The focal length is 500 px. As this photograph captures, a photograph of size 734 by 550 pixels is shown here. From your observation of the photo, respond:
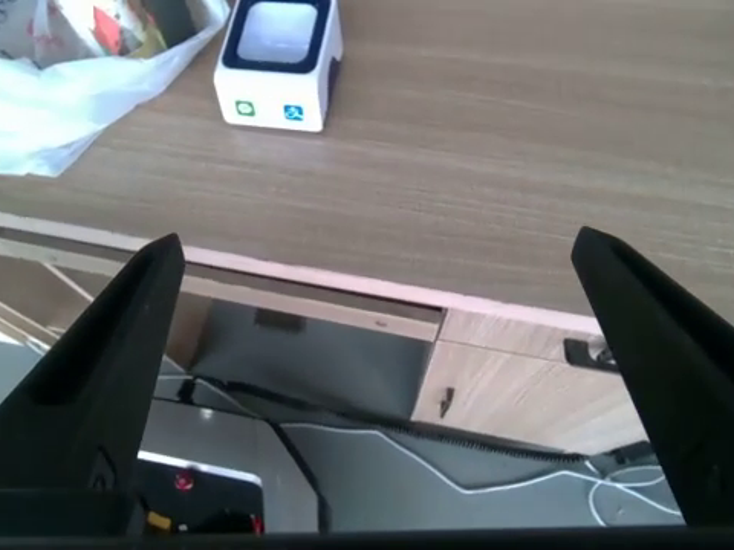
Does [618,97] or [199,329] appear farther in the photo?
[199,329]

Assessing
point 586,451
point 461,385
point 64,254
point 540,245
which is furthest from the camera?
point 586,451

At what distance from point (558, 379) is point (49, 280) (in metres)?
0.957

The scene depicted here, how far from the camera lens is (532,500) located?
1029 millimetres

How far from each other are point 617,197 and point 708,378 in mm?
406

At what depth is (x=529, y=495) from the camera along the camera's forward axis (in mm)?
1032

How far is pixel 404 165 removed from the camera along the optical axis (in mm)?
458

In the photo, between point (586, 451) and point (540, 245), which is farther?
point (586, 451)

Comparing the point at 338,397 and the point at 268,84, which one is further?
the point at 338,397

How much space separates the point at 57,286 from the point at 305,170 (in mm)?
812

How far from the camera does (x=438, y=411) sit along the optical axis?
2.833 ft

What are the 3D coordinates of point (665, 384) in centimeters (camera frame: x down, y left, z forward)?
(2.0, -5.3, 9.3)

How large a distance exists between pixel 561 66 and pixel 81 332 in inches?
21.25

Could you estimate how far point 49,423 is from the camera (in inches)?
2.74

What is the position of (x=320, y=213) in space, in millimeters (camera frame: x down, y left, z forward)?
(-54, 41, 436)

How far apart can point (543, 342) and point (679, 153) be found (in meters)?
0.210

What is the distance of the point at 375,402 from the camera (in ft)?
3.453

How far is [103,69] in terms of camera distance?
1.366ft

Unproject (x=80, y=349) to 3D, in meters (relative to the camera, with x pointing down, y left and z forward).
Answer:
(0.013, 0.049, 0.083)

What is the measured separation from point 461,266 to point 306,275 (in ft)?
0.420

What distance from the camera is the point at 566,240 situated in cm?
42.8

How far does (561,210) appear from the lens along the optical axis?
1.444 feet

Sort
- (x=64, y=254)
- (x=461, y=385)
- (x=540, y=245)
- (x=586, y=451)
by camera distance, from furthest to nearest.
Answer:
(x=586, y=451), (x=461, y=385), (x=64, y=254), (x=540, y=245)
